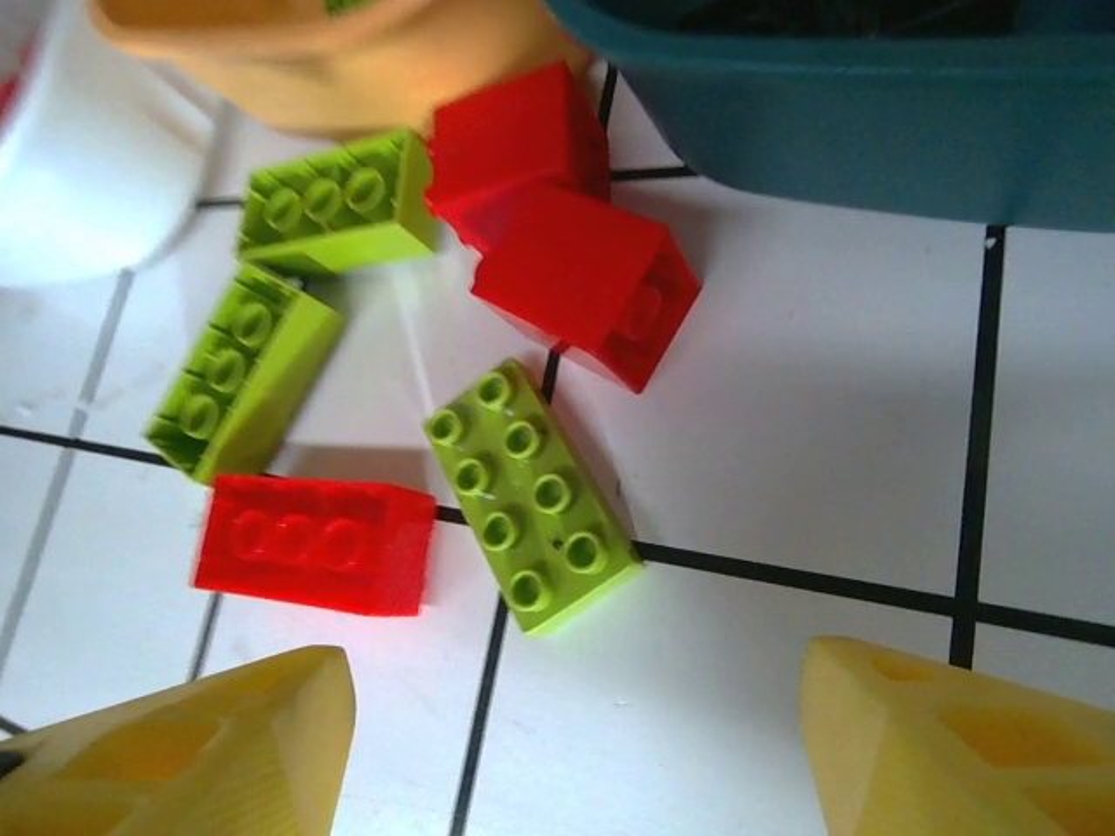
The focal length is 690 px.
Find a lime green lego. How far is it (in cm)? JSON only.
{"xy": [532, 497], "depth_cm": 16.1}
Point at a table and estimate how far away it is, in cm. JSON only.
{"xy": [802, 453], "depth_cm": 15.2}
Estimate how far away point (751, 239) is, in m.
0.170
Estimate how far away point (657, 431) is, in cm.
16.7
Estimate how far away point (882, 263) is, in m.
0.155
